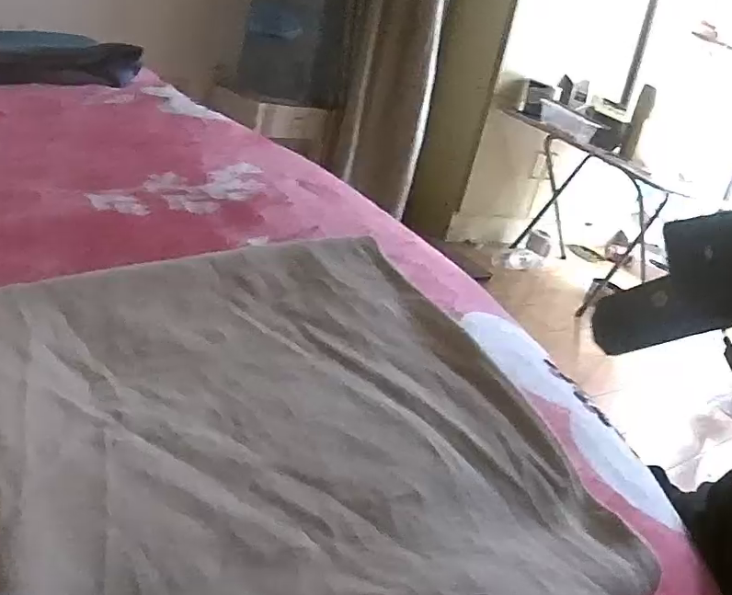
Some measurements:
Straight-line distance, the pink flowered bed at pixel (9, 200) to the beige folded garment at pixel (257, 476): 13.4in.
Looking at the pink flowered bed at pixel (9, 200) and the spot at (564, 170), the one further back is the spot at (564, 170).
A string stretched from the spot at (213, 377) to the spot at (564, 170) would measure 87.5in.
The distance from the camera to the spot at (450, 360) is 11.4in.
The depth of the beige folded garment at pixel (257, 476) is 8.1in.
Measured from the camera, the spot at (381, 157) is 75.1in away.
